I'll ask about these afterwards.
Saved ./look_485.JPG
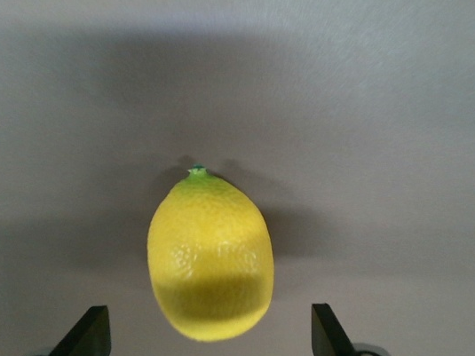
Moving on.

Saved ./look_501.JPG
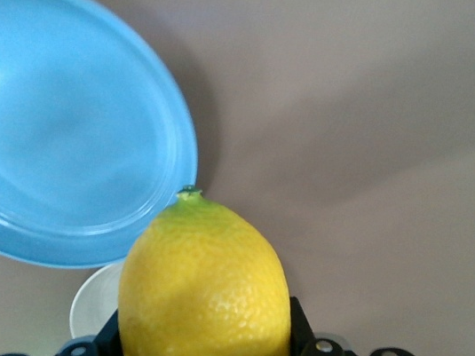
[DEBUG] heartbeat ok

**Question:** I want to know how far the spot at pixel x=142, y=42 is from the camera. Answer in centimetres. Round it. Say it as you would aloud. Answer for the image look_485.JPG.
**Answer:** eighteen centimetres

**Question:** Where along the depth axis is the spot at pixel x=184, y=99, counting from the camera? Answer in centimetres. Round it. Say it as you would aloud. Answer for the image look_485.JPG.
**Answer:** nineteen centimetres

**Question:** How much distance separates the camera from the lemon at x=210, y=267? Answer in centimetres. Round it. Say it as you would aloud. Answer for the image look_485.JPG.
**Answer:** sixteen centimetres

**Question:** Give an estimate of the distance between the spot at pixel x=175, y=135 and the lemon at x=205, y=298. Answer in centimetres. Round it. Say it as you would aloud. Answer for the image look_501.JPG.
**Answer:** fourteen centimetres

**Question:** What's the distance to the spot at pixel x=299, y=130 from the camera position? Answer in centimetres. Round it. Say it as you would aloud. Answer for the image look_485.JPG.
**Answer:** nineteen centimetres

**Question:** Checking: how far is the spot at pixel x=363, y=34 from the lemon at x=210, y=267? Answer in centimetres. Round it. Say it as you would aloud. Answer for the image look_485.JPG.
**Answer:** fourteen centimetres

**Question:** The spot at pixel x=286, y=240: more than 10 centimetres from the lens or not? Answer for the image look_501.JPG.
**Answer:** yes

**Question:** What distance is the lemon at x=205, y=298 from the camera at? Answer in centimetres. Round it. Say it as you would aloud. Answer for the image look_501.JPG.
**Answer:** eleven centimetres

